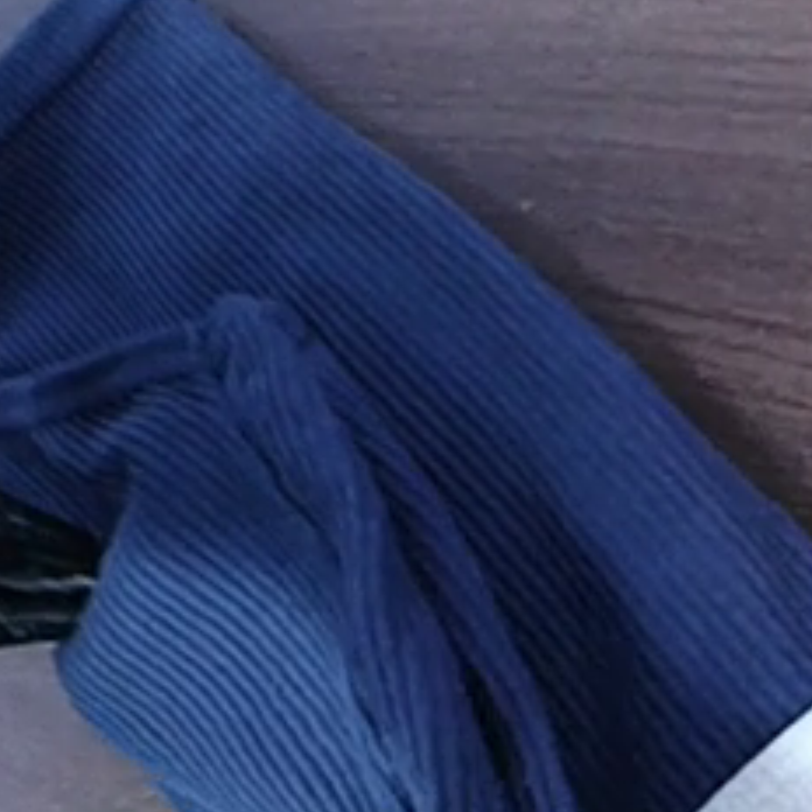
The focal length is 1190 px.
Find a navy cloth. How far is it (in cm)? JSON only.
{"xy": [446, 624], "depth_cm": 12.7}
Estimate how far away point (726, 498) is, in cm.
13.3
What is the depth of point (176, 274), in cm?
18.3
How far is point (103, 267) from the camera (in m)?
0.19
